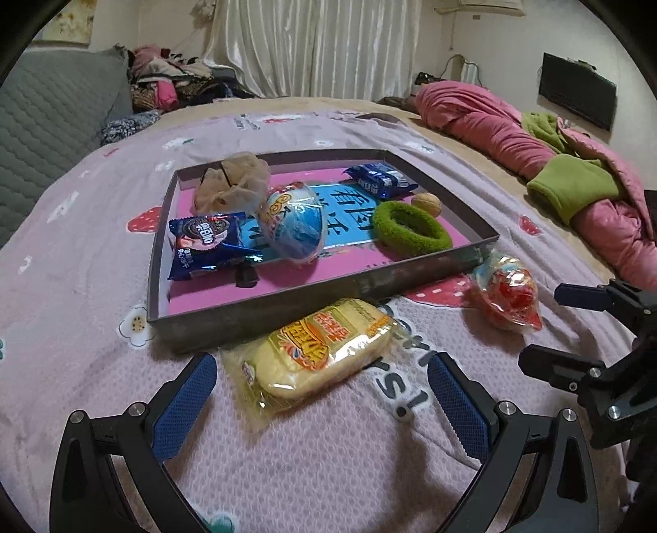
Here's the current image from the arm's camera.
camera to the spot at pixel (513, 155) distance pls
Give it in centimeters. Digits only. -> 51.4
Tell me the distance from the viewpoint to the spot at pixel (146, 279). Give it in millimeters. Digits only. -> 169
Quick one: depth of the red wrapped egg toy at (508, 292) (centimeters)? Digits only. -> 13.6
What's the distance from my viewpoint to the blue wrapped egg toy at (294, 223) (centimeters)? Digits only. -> 16.3
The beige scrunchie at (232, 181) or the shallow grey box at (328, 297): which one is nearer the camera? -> shallow grey box
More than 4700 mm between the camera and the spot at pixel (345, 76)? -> no
